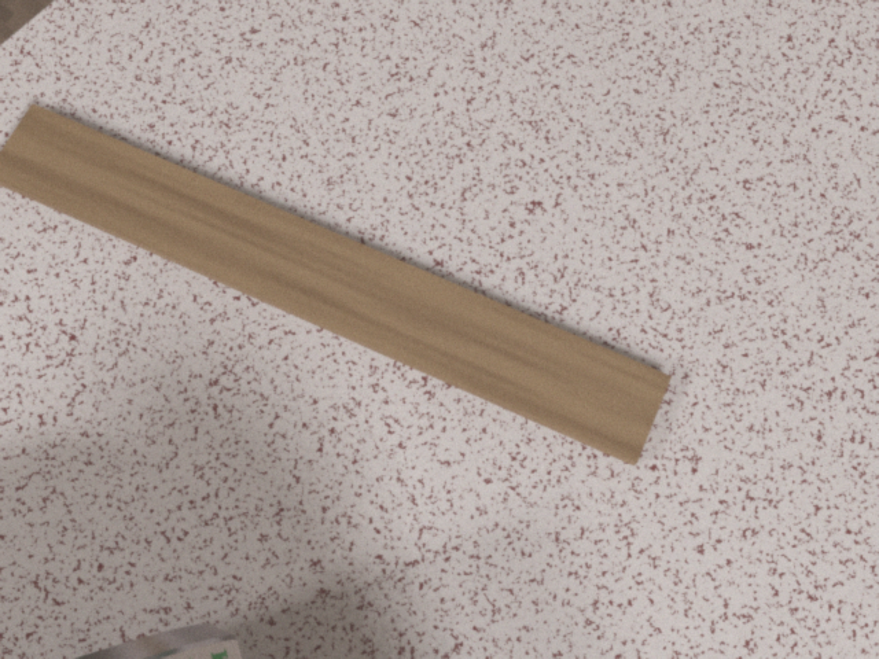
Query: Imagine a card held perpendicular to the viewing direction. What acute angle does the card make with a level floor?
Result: About 18 degrees.
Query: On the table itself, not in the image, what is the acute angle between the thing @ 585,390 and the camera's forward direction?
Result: About 64 degrees.
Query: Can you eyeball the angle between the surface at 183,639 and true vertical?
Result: About 20 degrees.
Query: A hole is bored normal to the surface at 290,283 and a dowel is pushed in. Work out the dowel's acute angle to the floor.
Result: About 90 degrees.
